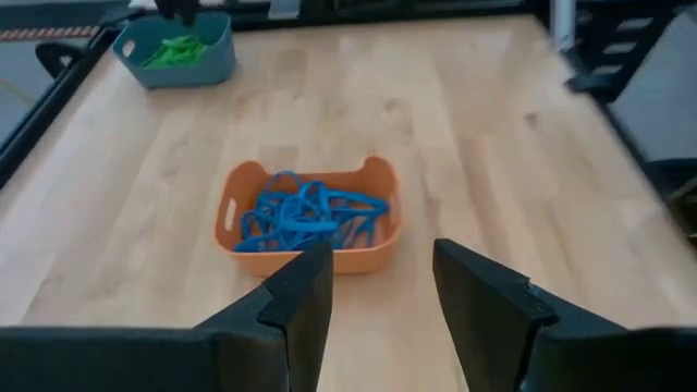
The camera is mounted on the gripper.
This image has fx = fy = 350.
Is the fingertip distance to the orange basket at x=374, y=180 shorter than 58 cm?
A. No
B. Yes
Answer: B
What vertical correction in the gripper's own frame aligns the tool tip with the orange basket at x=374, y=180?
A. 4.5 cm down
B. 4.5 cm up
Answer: A
